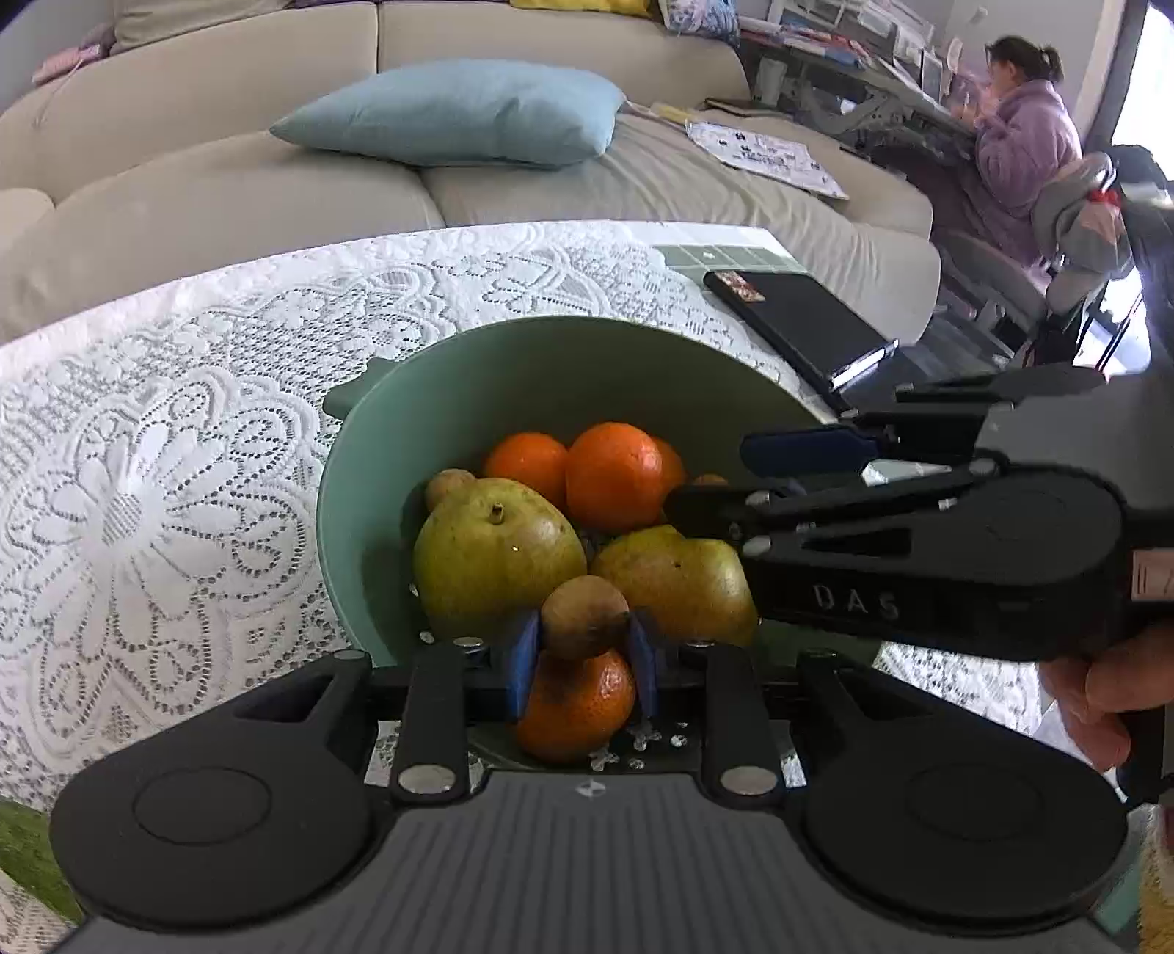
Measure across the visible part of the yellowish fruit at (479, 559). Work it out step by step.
True size ~ 5.5 cm
Edge pixels: (420, 599), (556, 509)
Size in the image = sqrt((556 - 420)**2 + (599 - 509)**2) = 163 px
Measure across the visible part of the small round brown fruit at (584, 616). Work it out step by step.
True size ~ 2.4 cm
Edge pixels: (580, 576), (590, 657)
Size in the image = sqrt((590 - 580)**2 + (657 - 576)**2) = 82 px
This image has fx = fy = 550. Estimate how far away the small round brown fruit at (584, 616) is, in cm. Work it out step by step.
Distance = focal length * true size / size in the image = 550 * 2.4 / 82 = 16.1 cm
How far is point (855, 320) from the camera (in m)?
0.46
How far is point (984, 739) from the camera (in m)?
0.06
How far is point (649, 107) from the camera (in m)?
1.11
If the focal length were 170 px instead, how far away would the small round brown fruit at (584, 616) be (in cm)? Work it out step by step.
Distance = focal length * true size / size in the image = 170 * 2.4 / 82 = 5.0 cm
